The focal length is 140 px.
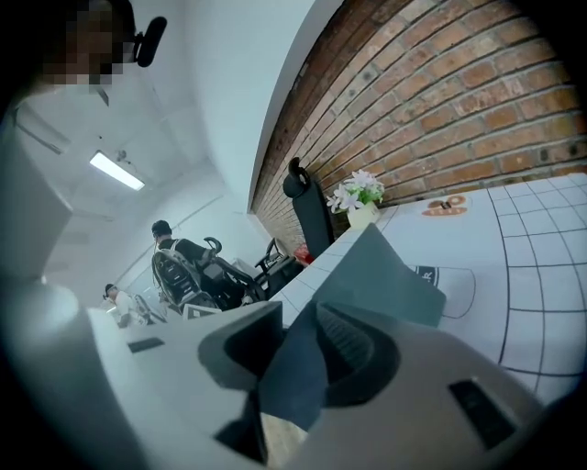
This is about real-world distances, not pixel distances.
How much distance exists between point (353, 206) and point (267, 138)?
2.451 feet

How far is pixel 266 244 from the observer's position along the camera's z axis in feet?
10.37

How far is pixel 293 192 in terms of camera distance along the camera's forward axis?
84.3 centimetres

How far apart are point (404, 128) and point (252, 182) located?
1422 mm

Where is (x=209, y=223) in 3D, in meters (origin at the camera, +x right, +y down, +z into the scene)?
(-1.977, -0.206, 2.769)

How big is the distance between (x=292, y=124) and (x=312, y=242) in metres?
0.72

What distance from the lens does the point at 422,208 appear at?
33.6 cm

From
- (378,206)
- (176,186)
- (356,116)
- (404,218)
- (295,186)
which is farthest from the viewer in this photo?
(176,186)

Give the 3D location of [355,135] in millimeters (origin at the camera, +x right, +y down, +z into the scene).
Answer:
(228, -389, 463)

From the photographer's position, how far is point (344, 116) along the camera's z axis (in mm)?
439

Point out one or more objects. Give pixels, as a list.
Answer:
- cover (367, 271)

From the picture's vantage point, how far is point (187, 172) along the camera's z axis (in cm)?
259.0

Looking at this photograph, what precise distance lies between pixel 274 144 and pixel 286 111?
30.5 centimetres

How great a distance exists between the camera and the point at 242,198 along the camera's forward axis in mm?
2335

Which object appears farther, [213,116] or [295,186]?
[213,116]

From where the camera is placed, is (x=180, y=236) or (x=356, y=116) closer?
(x=356, y=116)

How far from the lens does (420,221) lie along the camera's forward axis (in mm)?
298

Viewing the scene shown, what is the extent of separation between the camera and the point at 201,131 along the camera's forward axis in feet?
6.16
